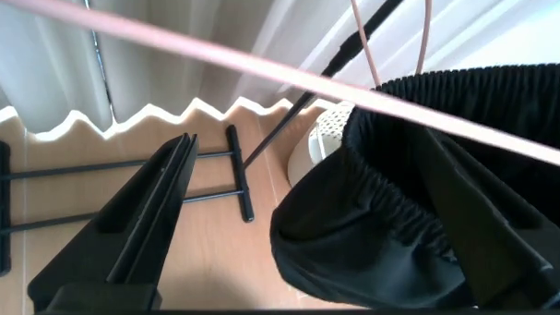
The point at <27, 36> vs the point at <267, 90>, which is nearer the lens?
the point at <27, 36>

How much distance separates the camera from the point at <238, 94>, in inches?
46.3 inches

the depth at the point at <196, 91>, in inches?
41.3 inches

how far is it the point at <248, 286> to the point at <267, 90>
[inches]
28.6 inches

